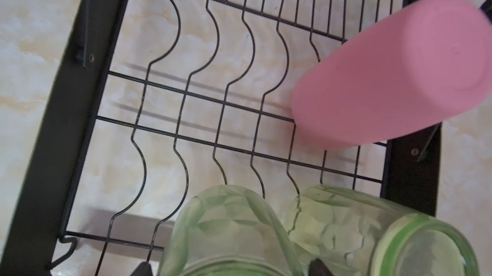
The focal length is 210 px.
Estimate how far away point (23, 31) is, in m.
0.19
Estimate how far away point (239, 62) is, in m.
0.20
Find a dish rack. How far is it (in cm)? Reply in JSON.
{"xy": [98, 105], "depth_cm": 17.1}
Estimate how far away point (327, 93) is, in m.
0.15
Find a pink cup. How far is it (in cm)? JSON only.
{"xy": [413, 72], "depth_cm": 10.5}
